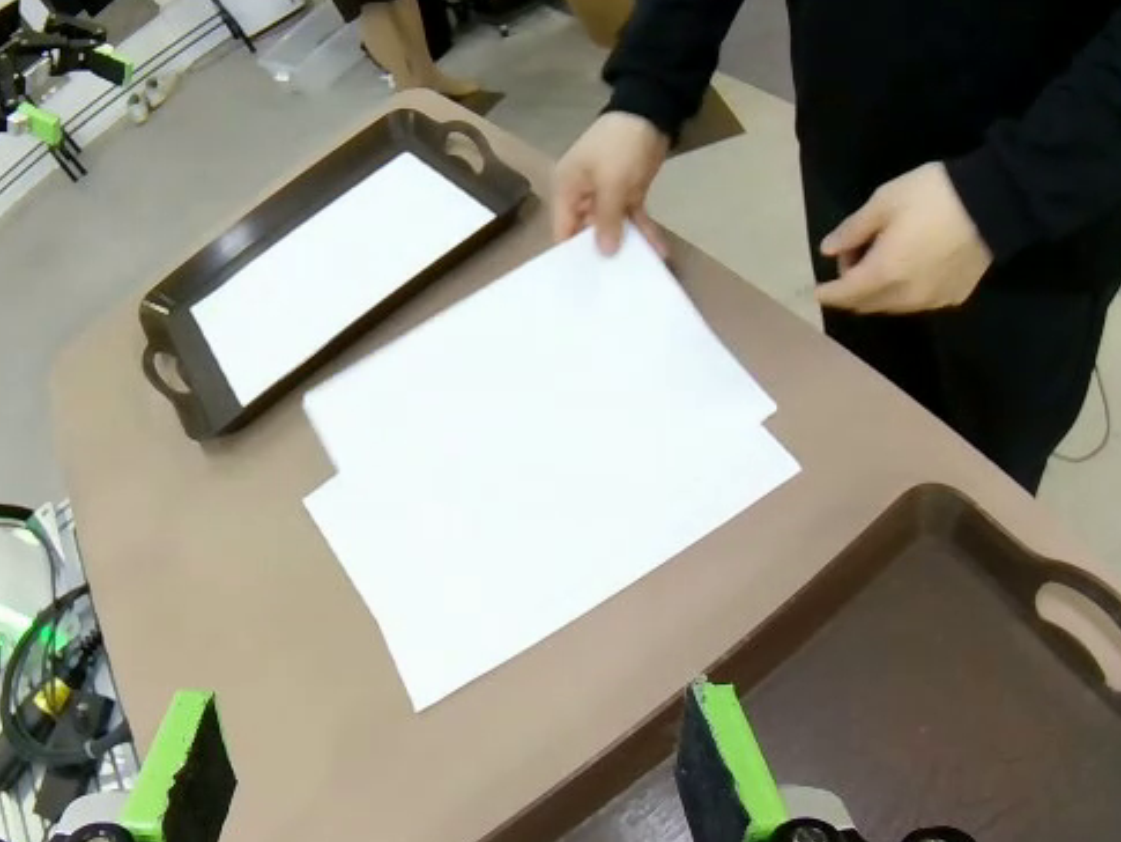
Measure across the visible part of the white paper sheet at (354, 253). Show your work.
True span ≈ 30.0 cm
Opposite edges: (216, 358), (450, 181)
Apparent span = √((450 − 216)² + (358 − 181)²) = 293 px
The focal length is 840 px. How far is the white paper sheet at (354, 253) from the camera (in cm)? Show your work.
Distance = focal length × true span / apparent span = 840 × 30.0 / 293 = 86.0 cm
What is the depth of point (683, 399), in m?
0.578
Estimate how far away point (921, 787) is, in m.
0.372
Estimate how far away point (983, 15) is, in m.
0.408
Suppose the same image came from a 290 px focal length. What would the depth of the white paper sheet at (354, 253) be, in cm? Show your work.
Distance = focal length × true span / apparent span = 290 × 30.0 / 293 = 29.7 cm
